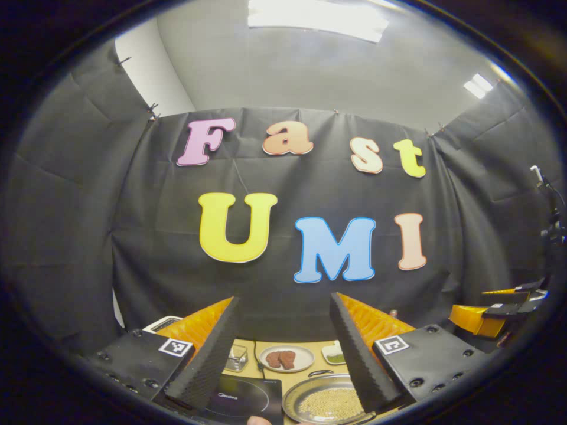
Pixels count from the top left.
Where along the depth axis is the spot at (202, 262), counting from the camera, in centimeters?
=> Looks like 75.6 centimeters.
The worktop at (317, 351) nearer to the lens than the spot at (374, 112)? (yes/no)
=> Yes
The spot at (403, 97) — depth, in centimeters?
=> Somewhere near 192.0 centimeters.
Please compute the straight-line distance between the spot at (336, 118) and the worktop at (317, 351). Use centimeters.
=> The distance is about 155.2 centimeters.
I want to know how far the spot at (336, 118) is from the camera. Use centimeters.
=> Close to 113.4 centimeters.
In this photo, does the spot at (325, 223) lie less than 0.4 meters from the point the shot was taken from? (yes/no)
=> No
